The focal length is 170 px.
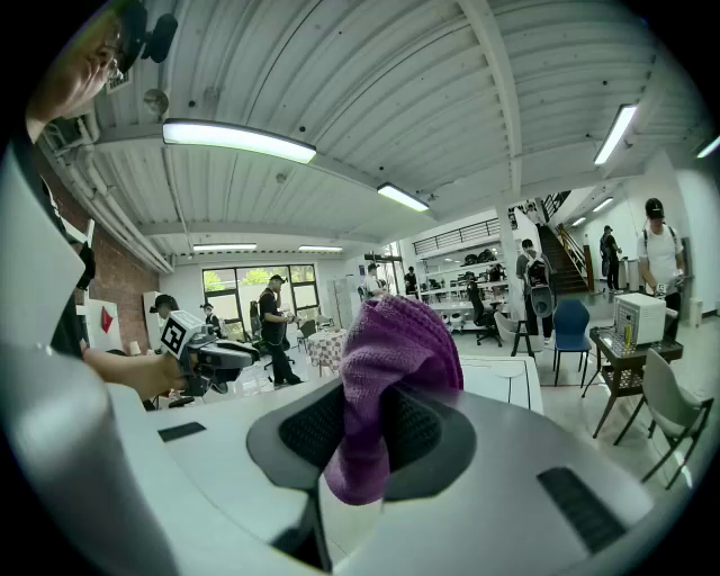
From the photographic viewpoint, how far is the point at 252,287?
568.9 centimetres

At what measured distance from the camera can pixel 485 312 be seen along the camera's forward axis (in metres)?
3.431

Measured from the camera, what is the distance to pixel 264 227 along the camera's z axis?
375.4cm

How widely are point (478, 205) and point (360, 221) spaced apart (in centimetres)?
342.5

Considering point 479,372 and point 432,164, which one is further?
point 432,164

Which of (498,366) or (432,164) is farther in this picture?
(432,164)

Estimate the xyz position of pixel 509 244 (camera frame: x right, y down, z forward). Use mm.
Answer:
(3736, -1211, 3381)

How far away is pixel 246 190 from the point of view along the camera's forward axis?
241.9 centimetres

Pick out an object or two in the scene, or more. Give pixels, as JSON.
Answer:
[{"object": "cloth", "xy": [388, 371]}]

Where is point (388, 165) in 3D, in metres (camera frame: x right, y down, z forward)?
(0.495, -2.210, 2.536)

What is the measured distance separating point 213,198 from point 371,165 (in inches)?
114.37

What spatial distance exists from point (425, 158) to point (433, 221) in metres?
2.739

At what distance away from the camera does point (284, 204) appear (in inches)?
124.13

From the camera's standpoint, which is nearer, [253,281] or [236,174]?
[236,174]

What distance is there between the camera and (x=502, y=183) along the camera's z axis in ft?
9.917

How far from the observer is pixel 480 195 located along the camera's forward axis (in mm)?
3640

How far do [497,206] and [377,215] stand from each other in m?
3.346

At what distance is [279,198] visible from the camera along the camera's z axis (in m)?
2.931
